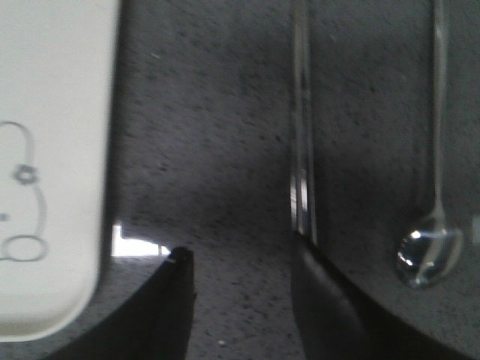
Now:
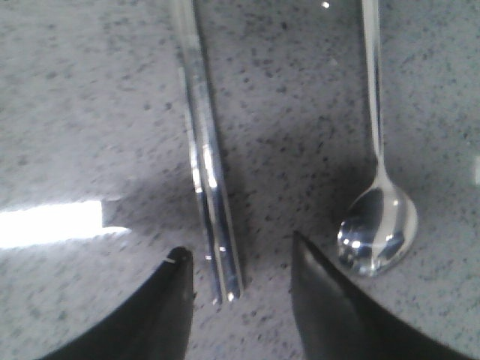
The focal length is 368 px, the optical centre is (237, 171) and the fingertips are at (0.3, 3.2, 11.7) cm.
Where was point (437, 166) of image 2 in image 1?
[477, 205]
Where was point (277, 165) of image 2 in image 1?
[355, 191]
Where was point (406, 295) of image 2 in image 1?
[446, 306]
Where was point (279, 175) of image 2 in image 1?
[355, 200]
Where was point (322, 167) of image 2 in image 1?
[390, 197]
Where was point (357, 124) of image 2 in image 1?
[420, 167]
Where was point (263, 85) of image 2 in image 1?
[351, 130]
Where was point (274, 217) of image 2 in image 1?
[348, 231]
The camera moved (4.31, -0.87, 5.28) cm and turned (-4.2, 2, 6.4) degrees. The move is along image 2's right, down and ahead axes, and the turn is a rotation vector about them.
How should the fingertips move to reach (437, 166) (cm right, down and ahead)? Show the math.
Match in image 1: (477, 205)
Lens distortion: small
Without the rotation = (477, 205) rotated by (4.2, -2, -6.4) degrees = (460, 152)
Shift in x = 460 − 437 = 23 px
Pixels from centre = 460 − 237 = 223 px
Depth = (focal length × move right − pixels from centre × move ahead) ÷ shift = (368 × 4.31 − 223 × 5.28) ÷ 23 = (1586.08 − 1177.44) ÷ 23 = 408.64 ÷ 23 = 17.8 cm
Right of the camera = (x − centre x) × depth ÷ focal length = (437 − 237) × 17.8 ÷ 368 = 9.7 cm
Down from the camera = (y − centre y) × depth ÷ focal length = (166 − 171) × 17.8 ÷ 368 = -0.2 cm
Offset = (right, down, depth) − fingertips = (9.7, -0.2, 17.8) − (0.3, 3.2, 11.7) = (9.4, -3.4, 6.1) cm
Between the fingers? no
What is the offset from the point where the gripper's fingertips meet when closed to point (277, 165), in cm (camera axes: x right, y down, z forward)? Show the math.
Match in image 1: (355, 191)
Lens distortion: small
Without the rotation = (355, 191) rotated by (4.2, -2, -6.4) degrees = (341, 152)
Shift in x = 341 − 277 = 64 px
Pixels from centre = 341 − 237 = 104 px
Depth = (focal length × move right − pixels from centre × move ahead) ÷ shift = (368 × 4.31 − 104 × 5.28) ÷ 64 = (1586.08 − 549.12) ÷ 64 = 1036.96 ÷ 64 = 16.2 cm
Right of the camera = (x − centre x) × depth ÷ focal length = (277 − 237) × 16.2 ÷ 368 = 1.8 cm
Down from the camera = (y − centre y) × depth ÷ focal length = (165 − 171) × 16.2 ÷ 368 = -0.3 cm
Offset = (right, down, depth) − fingertips = (1.8, -0.3, 16.2) − (0.3, 3.2, 11.7) = (1.5, -3.5, 4.5) cm
Between the fingers? no
